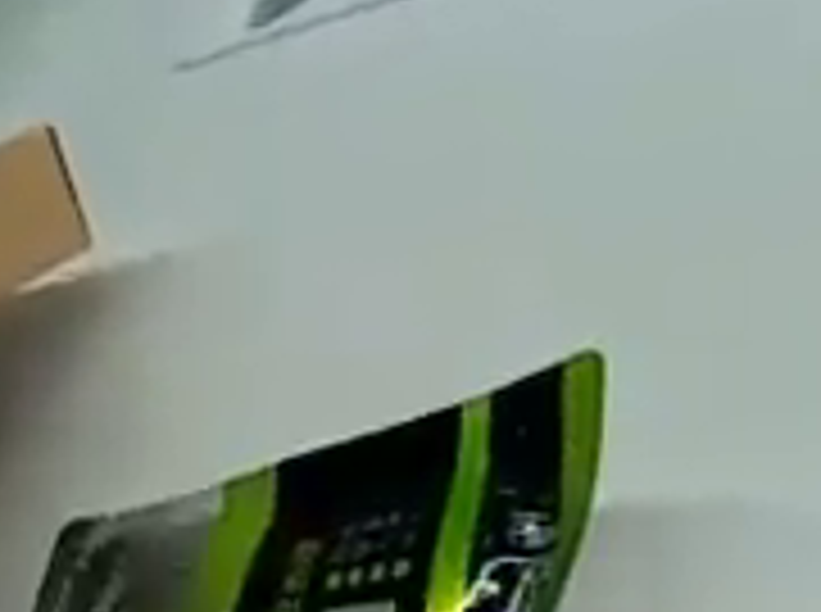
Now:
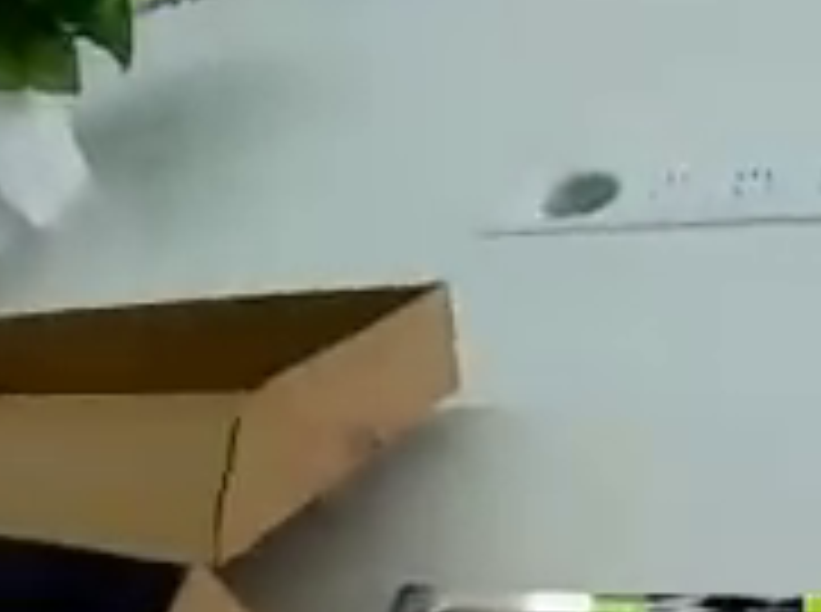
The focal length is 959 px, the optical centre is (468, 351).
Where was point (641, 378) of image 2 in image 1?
[306, 190]
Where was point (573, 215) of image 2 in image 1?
[273, 21]
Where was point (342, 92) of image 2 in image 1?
out of view
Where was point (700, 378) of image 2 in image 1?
[372, 175]
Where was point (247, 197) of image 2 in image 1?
out of view
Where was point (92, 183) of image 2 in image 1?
out of view
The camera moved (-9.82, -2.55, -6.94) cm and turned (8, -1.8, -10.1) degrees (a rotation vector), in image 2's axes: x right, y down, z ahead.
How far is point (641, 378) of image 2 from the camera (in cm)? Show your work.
In image 1: (306, 190)
Lens distortion: small
Without the rotation = (306, 190) rotated by (-8, 1.8, 10.1) degrees = (357, 302)
Disparity in x = 357 − 641 = -284 px
Pixels from centre = 357 − 468 = -111 px
Depth = (focal length × move right − pixels from centre × move ahead) ÷ disparity = (959 × (-9.82) − (-111) × (-6.94)) ÷ (-284) = (-9417.38 − 770.34) ÷ (-284) = -10187.72 ÷ (-284) = 35.9 cm
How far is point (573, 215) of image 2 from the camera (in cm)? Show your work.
In image 1: (273, 21)
Lens distortion: too large to triangulate
Depth by eye ≈ 45.7 cm
